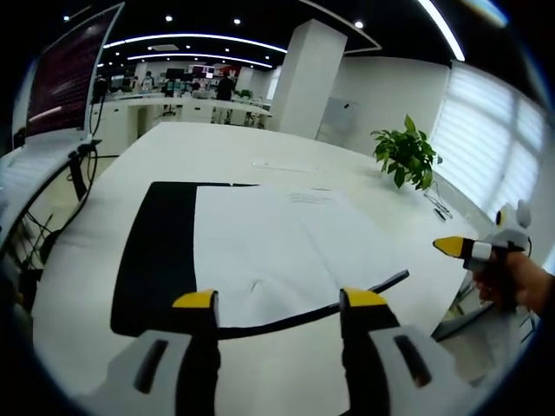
Q: does pixel x=177, y=173 sit closer to the lens than pixel x=244, y=70 does
A: yes
Q: how far apart pixel x=157, y=298 and pixel x=244, y=70
A: 7836 mm
Q: Along the viewing direction, how far away is pixel x=347, y=67?
A: 2859 mm
